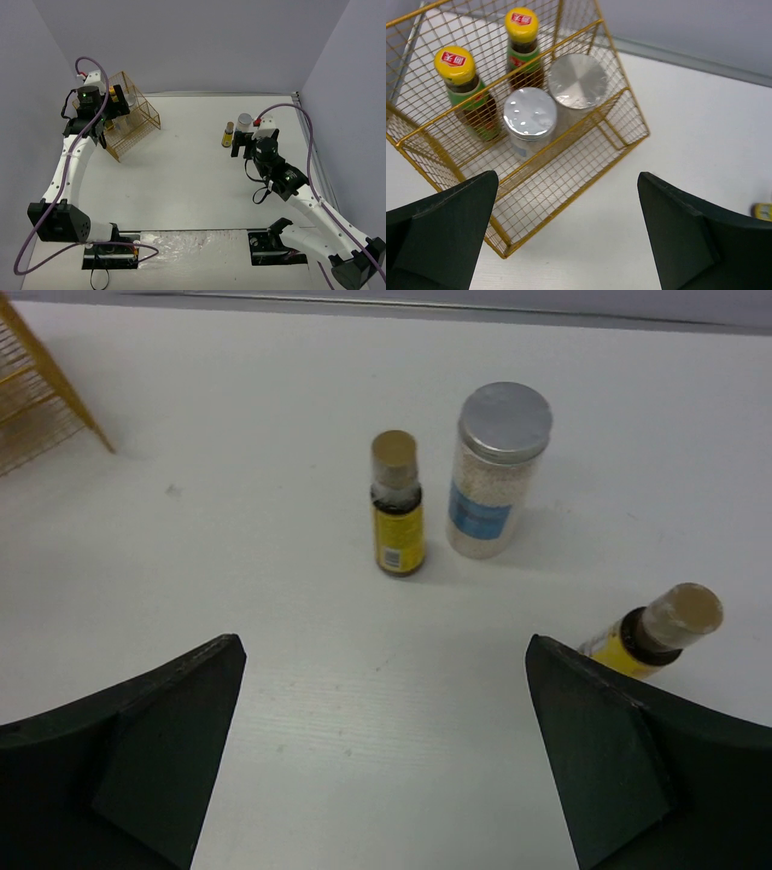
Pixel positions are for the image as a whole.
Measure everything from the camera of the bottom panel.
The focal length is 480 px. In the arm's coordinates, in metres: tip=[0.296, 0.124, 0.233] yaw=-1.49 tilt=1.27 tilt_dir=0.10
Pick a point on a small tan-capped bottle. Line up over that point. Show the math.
Small tan-capped bottle: at (396, 505)
Going straight down, the gripper lands at: (404, 728)
Gap right in the image ≈ 0.000 m
Gap up in the image ≈ 0.130 m
Image right, in the arm's axes = (cos(yaw), sin(yaw)) = (cos(-1.49), sin(-1.49)) = (0.081, -0.997)
Image up, in the arm's axes = (-sin(yaw), cos(yaw)) = (0.997, 0.081)
Move = gap right × image right + gap up × image up = 0.000 × (0.081, -0.997) + 0.130 × (0.997, 0.081) = (0.130, 0.011) m
New position = tip + move = (0.296, 0.124) + (0.130, 0.011) = (0.426, 0.135) m
Distance to move = √(0.130² + 0.011²) = 0.130 m
Lined up to begin with (within 0.02 m)? 0.130 ≥ 0.02, so no
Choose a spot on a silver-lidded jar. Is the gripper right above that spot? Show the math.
Silver-lidded jar: at (497, 472)
Going straight down, the gripper lands at: (404, 728)
Gap right in the image ≈ 0.065 m
Gap up in the image ≈ 0.142 m
Image right, in the arm's axes = (cos(yaw), sin(yaw)) = (cos(-1.49), sin(-1.49)) = (0.081, -0.997)
Image up, in the arm's axes = (-sin(yaw), cos(yaw)) = (0.997, 0.081)
Move = gap right × image right + gap up × image up = 0.065 × (0.081, -0.997) + 0.142 × (0.997, 0.081) = (0.147, -0.053) m
New position = tip + move = (0.296, 0.124) + (0.147, -0.053) = (0.443, 0.071) m
Distance to move = √(0.147² + (-0.053)²) = 0.156 m
Lined up (within 0.02 m)? 0.156 ≥ 0.02, so no
